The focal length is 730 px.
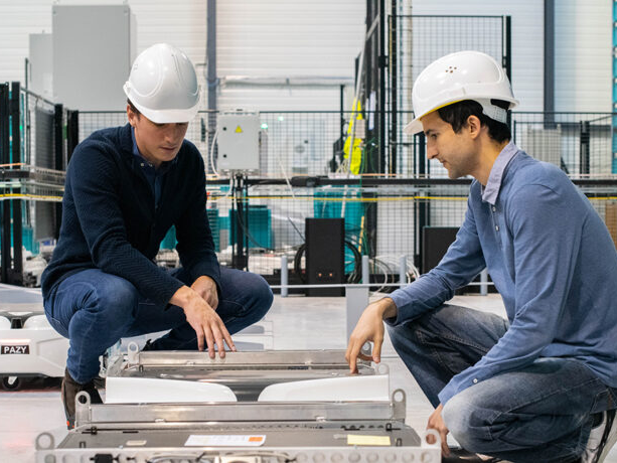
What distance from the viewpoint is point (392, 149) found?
814 cm

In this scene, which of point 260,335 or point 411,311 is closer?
point 411,311

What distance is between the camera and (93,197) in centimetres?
205

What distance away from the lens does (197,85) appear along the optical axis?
221cm

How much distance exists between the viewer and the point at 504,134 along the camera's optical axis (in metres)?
1.83

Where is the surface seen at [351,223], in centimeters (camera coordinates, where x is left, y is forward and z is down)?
(-47, 794, -8)

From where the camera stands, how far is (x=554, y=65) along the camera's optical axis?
11732 mm

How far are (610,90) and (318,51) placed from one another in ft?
15.7

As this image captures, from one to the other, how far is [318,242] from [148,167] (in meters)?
4.98

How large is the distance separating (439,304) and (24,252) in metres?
6.18

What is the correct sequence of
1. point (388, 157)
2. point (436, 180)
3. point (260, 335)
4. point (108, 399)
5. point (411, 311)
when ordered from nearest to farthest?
point (108, 399), point (411, 311), point (260, 335), point (436, 180), point (388, 157)

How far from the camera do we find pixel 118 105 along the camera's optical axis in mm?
5638

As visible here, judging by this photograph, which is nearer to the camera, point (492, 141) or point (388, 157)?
point (492, 141)

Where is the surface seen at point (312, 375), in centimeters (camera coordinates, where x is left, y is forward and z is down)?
(-1, 192, 38)

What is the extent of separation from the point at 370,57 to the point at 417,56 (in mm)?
769

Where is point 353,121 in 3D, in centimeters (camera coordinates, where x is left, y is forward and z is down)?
(-48, 774, -117)

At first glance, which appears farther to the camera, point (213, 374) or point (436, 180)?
point (436, 180)

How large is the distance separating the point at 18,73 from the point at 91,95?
21.9 ft

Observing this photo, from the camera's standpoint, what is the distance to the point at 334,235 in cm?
714

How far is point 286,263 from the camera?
22.3 feet

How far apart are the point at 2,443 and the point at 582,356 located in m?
1.89

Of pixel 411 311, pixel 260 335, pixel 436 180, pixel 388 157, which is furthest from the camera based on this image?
pixel 388 157

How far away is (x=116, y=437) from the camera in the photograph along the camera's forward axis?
4.88 ft
